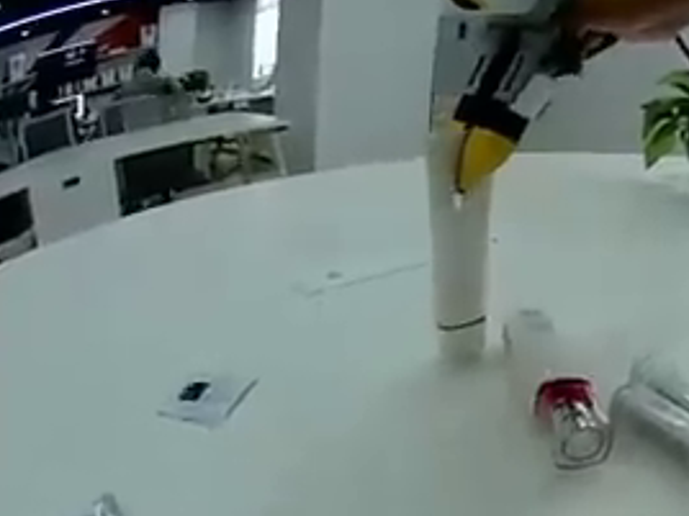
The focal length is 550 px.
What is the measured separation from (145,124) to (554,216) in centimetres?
306.6

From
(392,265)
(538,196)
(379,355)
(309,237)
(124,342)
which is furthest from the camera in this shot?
(538,196)

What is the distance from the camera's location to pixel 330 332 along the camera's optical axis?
1.621 feet

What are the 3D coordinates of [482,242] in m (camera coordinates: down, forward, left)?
(-0.012, 0.398, -0.101)

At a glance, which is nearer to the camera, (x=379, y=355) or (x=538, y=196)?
(x=379, y=355)

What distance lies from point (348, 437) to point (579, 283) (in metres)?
0.352

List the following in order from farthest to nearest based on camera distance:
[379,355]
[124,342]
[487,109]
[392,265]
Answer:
[392,265] > [124,342] > [379,355] > [487,109]

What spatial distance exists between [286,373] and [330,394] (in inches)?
1.99

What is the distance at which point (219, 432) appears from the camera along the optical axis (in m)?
0.371

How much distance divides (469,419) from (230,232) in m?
0.553

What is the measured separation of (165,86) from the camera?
11.823ft

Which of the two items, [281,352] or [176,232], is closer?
[281,352]

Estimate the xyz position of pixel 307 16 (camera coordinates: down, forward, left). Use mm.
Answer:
(-1280, 2699, 291)

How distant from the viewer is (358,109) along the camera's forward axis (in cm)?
283.6

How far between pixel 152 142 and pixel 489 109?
2.294 metres

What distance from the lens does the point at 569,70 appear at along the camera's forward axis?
13.15 inches

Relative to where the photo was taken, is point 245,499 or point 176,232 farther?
point 176,232

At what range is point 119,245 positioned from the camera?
84.4 centimetres

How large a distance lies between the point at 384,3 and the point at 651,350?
2.650 m

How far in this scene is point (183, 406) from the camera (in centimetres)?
40.7

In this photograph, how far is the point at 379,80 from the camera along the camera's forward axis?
2.815 m

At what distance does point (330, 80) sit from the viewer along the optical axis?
272.2 centimetres

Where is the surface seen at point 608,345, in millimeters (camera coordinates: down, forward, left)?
(73, 436, -232)
